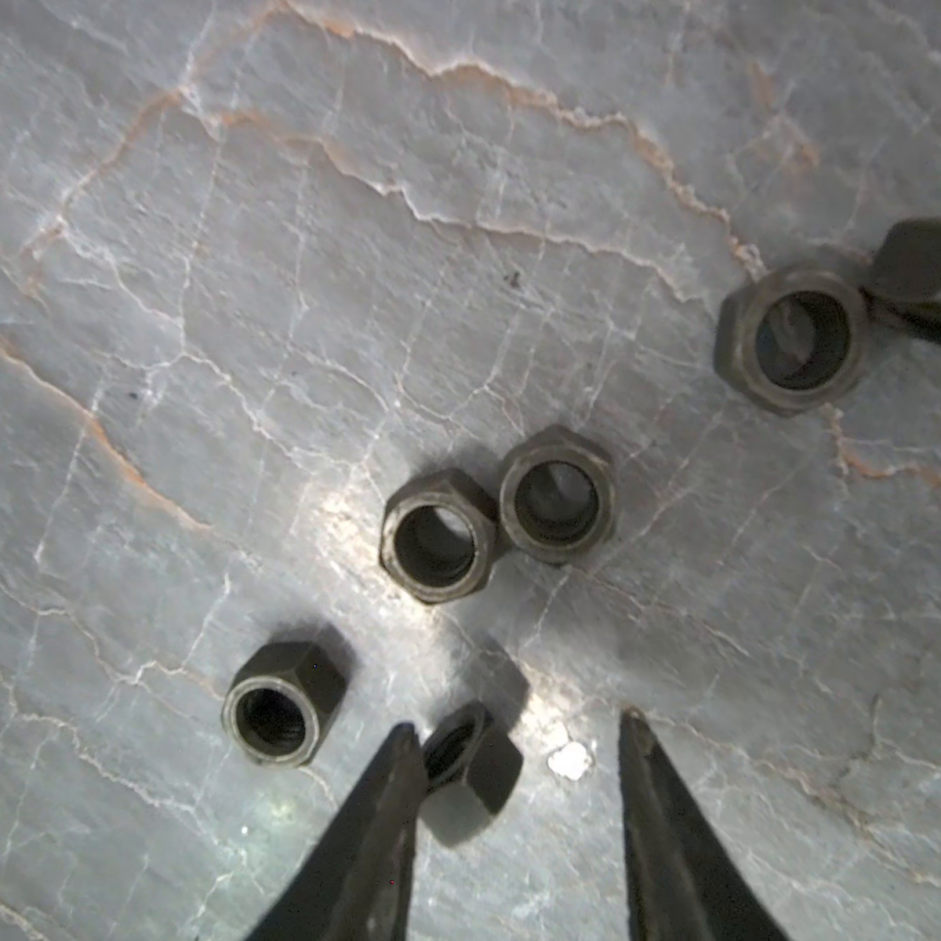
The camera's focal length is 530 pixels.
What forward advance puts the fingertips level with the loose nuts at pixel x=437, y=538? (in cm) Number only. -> 3
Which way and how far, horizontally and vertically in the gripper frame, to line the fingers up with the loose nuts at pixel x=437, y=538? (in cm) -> left by 2 / up by 3
